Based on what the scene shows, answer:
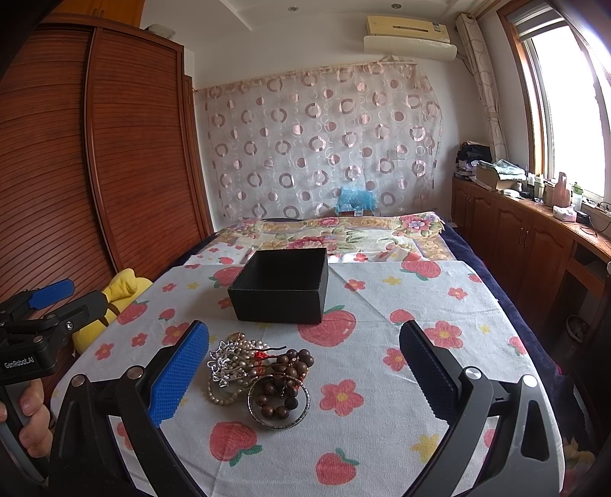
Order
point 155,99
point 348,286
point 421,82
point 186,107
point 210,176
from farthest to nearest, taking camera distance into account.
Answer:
1. point 210,176
2. point 421,82
3. point 186,107
4. point 155,99
5. point 348,286

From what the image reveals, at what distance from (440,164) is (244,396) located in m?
2.33

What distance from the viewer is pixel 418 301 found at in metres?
0.32

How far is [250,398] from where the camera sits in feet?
0.70

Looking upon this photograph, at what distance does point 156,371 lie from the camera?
6.5 centimetres

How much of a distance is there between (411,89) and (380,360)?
2.28 meters

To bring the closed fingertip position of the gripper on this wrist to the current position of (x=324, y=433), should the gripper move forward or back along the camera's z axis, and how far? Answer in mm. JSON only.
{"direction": "forward", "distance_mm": 43}

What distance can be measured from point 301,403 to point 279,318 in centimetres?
13.2

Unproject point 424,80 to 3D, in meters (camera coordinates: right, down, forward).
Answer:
(1.101, -1.628, 1.488)

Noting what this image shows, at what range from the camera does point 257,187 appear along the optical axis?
2.23m

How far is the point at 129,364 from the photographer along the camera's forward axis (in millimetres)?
248

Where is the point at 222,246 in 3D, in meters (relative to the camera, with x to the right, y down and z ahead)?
(-0.453, -0.061, 1.243)

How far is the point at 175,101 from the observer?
3.379 ft

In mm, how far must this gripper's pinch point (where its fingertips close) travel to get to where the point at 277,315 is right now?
195

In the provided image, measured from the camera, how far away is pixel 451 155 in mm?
1759

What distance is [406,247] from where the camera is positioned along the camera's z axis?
1113mm

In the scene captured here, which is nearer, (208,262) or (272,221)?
(208,262)

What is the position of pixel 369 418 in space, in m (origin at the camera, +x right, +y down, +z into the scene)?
(0.061, 0.152, 0.179)

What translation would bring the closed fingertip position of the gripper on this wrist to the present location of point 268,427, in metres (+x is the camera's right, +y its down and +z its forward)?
(-0.035, 0.125, 0.050)

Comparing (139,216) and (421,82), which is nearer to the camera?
(139,216)

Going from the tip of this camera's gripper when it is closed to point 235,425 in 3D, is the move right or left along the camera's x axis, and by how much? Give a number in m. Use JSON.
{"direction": "left", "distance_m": 0.070}

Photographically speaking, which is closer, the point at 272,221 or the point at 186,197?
the point at 186,197

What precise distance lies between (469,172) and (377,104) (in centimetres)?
101.8

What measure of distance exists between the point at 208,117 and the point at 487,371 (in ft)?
8.67

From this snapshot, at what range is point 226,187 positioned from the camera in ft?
7.42

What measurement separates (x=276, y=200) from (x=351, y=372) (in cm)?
215.8

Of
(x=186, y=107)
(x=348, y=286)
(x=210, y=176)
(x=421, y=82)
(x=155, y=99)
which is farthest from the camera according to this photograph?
(x=210, y=176)
